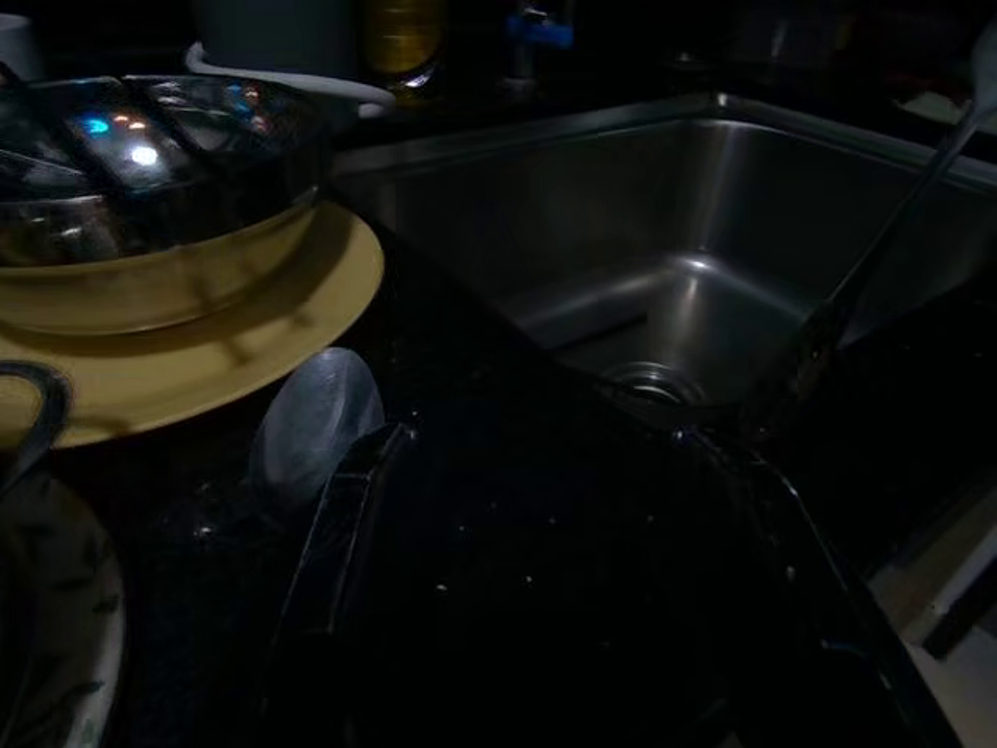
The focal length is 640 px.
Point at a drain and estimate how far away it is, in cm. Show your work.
Position in the image: (656, 381)
Endpoints: (617, 364), (701, 398)
Size in pixels = √((701 − 617)² + (398 − 364)²) = 91 px
Real size ≈ 8.9 cm
Depth = focal length × real size ÷ size in pixels = 640 × 8.9 ÷ 91 = 62.6 cm
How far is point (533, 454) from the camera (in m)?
0.216
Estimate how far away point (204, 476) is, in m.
0.204
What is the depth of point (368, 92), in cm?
45.6
